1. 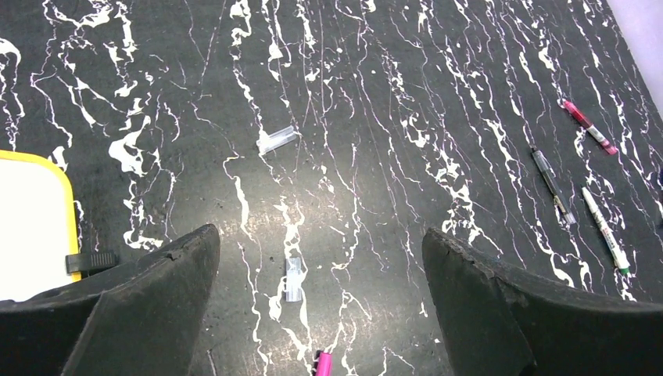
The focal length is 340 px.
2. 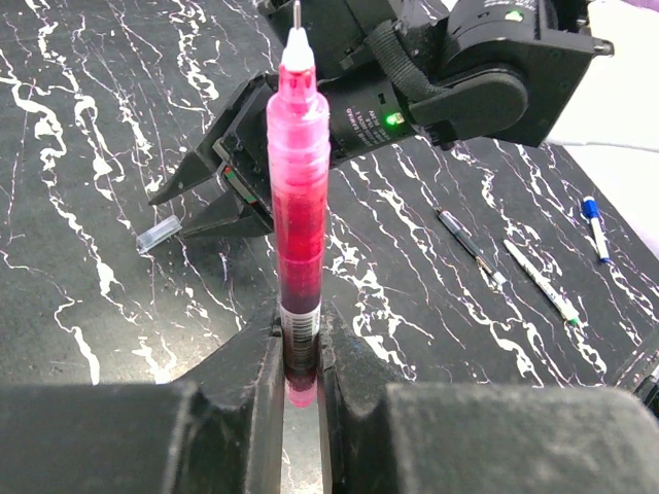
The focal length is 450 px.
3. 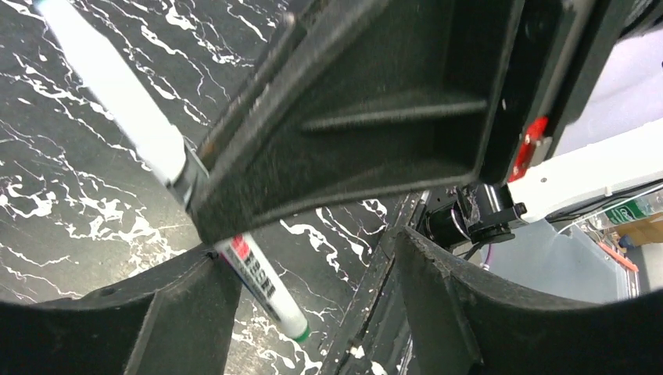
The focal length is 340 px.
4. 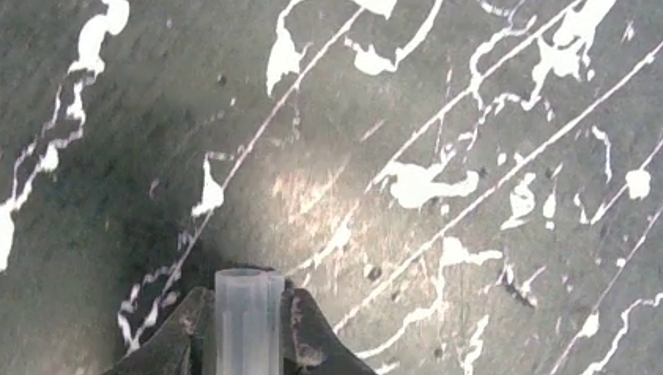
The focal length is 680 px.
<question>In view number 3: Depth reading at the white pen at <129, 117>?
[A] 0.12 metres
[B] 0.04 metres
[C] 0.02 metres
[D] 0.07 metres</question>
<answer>D</answer>
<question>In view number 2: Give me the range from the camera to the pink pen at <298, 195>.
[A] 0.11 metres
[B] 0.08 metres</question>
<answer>B</answer>
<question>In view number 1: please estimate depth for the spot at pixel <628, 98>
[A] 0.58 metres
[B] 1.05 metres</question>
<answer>A</answer>
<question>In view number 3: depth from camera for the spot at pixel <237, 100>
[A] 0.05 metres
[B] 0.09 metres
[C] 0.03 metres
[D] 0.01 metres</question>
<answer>B</answer>
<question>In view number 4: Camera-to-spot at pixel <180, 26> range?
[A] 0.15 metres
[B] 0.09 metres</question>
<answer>A</answer>
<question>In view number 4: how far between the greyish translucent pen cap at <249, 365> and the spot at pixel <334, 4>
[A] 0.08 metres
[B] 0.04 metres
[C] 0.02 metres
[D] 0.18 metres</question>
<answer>A</answer>
